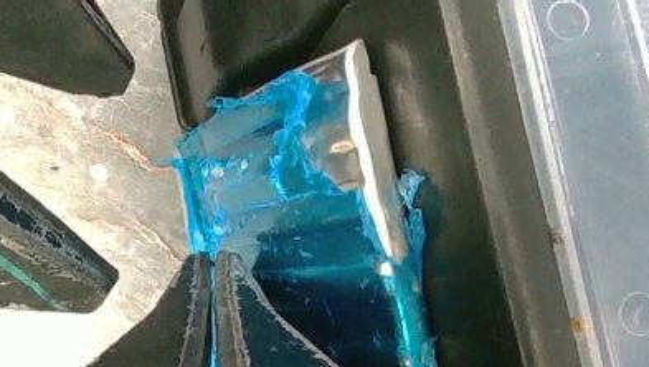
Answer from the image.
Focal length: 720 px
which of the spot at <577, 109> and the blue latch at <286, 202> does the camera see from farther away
the blue latch at <286, 202>
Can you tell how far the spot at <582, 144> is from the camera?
approx. 107 mm
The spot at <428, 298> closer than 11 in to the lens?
yes
